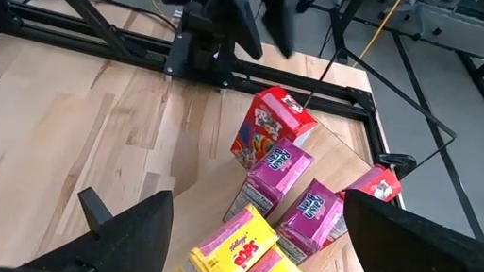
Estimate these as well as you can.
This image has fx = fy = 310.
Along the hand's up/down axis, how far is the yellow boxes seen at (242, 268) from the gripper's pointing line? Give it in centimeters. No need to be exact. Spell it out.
eleven centimetres down
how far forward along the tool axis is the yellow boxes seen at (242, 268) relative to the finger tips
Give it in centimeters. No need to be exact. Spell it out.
nine centimetres
